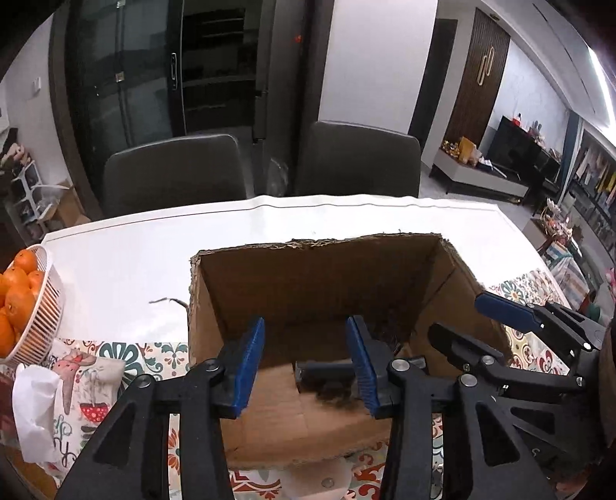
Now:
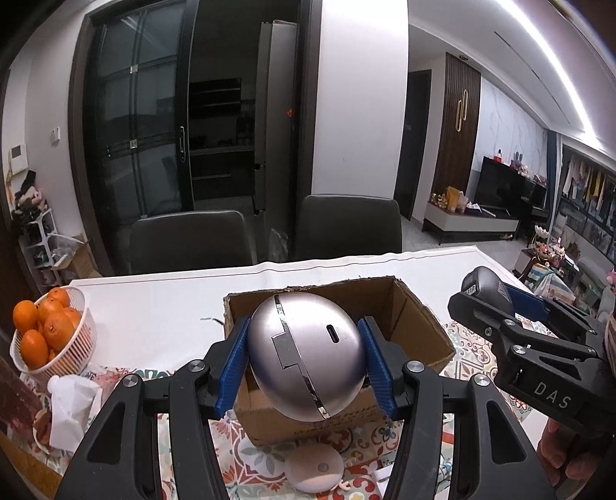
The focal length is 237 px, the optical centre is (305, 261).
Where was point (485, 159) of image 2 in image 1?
[504, 118]
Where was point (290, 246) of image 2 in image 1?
[291, 177]
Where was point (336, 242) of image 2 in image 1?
[346, 177]
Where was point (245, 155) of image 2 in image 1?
[246, 85]
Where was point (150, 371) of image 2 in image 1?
[118, 345]
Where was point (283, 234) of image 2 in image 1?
[283, 165]
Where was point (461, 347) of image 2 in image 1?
hidden
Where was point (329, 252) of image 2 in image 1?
[336, 187]
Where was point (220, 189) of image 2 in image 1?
[218, 119]
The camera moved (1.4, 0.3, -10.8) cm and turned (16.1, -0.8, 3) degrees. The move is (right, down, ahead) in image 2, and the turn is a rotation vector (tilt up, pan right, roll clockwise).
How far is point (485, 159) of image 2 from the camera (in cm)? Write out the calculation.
In image 1: (504, 118)
Lens distortion: too large to triangulate
Depth: about 221.1 cm
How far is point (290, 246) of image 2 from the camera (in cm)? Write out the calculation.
In image 1: (291, 177)
Lens distortion: small
Without the rotation = (291, 177) rotated by (-16.1, 0.8, -3) degrees = (293, 248)
Disparity in x = 293 - 290 = 3 px, too small to triangulate
Depth: about 177.6 cm
